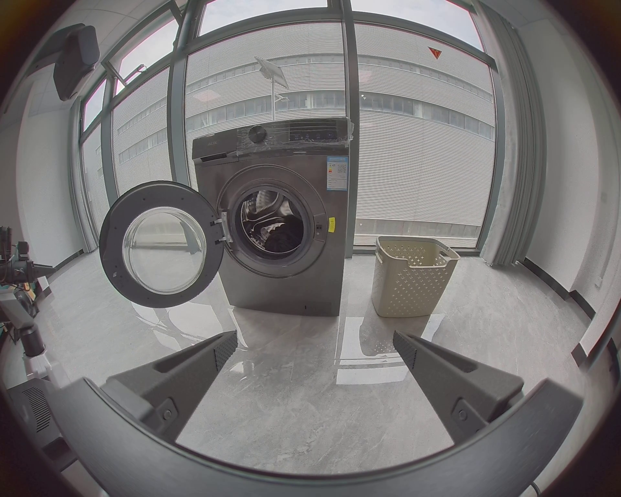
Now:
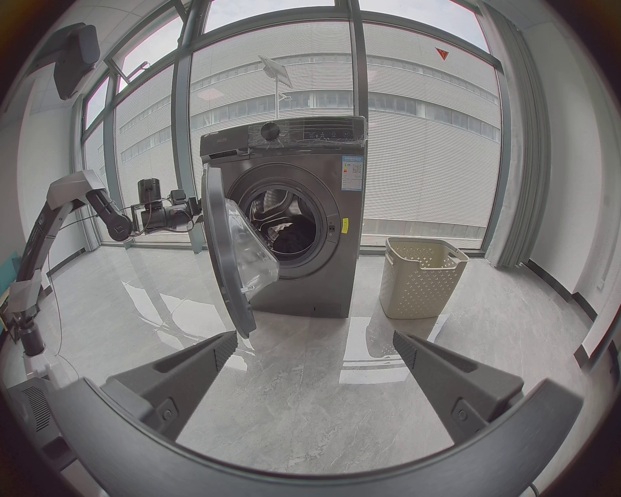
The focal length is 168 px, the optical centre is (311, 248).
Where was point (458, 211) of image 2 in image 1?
[452, 209]
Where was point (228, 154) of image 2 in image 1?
[218, 156]
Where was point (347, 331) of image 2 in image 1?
[337, 329]
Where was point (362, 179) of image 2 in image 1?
[348, 179]
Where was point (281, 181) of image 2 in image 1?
[269, 182]
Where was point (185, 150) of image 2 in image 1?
[181, 152]
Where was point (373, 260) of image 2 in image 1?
[366, 260]
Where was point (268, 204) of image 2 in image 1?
[261, 204]
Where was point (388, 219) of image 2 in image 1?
[381, 218]
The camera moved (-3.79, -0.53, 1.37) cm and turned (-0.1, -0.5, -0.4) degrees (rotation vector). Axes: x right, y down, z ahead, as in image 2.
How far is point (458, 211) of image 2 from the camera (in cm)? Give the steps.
Same point in image 1: (452, 209)
Lens distortion: too large to triangulate
Depth ~ 116.8 cm
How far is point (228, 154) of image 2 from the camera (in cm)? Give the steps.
Same point in image 1: (218, 156)
Lens distortion: too large to triangulate
Depth ~ 49.8 cm
